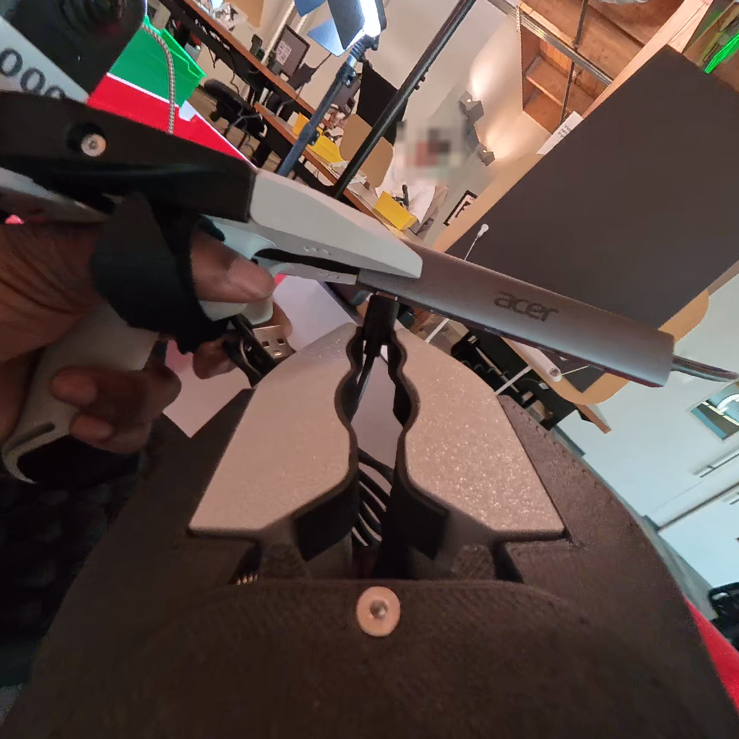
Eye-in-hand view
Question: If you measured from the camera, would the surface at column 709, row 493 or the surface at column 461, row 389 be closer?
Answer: the surface at column 461, row 389

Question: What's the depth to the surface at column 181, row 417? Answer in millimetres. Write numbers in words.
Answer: two hundred sixty millimetres

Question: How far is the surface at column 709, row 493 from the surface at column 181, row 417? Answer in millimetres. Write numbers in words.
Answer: five thousand five hundred twenty-six millimetres

